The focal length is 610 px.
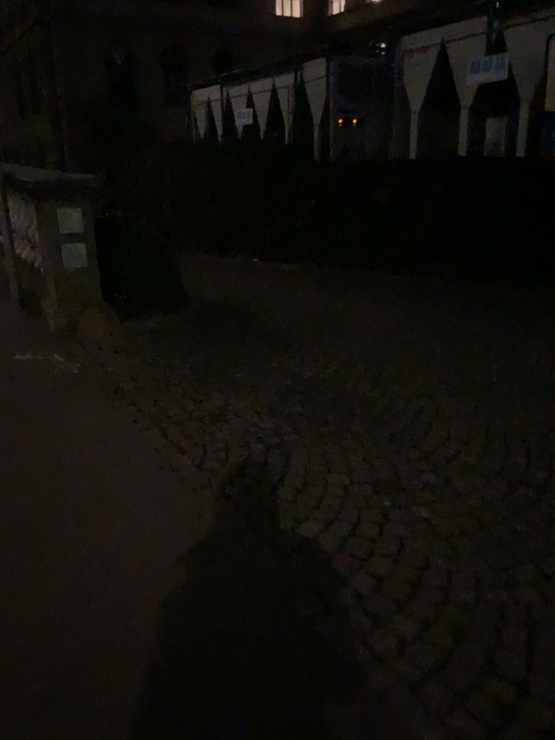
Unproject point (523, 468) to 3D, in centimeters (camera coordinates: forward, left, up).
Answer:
(270, -109, -47)

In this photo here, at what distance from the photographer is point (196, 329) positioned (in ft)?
15.4

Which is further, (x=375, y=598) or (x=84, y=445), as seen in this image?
(x=84, y=445)

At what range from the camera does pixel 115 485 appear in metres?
2.50

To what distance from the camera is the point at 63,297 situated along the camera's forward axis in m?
4.43

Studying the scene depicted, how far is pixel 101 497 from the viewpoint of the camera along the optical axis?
2.42 m

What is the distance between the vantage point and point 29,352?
398cm

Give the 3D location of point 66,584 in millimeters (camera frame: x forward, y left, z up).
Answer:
(1954, 668, -708)

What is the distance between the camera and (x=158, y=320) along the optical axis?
488 centimetres

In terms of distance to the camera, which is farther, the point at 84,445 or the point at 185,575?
the point at 84,445

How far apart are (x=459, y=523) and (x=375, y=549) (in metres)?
0.37

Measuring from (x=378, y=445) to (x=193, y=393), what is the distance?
1121 mm

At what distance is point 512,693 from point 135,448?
1820 mm

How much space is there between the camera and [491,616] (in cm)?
183

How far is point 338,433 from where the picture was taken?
9.84 feet

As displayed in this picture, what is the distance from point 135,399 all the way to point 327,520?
4.83 feet

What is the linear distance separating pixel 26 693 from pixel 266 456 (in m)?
1.39

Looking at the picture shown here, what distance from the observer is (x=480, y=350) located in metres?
4.51

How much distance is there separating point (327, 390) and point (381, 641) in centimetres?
194

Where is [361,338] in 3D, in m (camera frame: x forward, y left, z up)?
(4.75, -0.66, 0.18)
